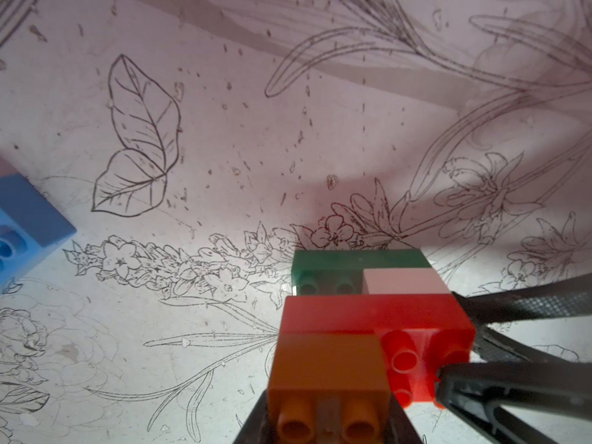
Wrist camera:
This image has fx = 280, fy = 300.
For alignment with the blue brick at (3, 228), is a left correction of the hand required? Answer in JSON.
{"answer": true}
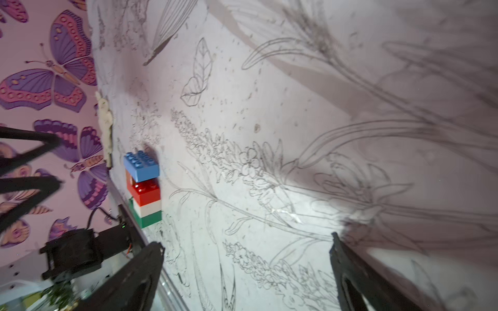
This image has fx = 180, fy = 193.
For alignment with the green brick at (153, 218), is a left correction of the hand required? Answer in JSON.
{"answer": true}
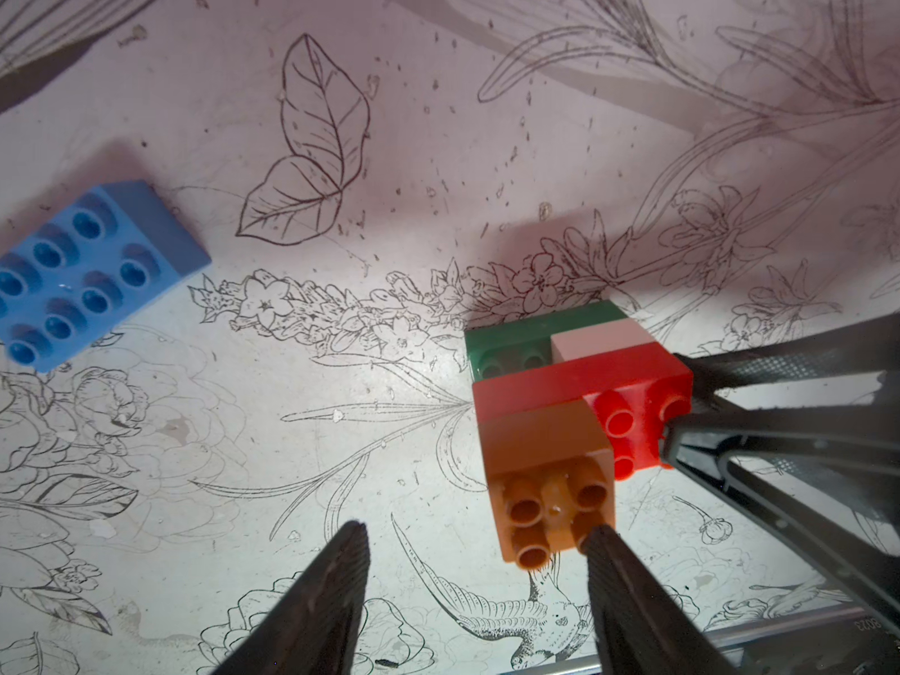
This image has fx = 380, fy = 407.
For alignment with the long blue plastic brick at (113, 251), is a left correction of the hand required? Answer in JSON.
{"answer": true}
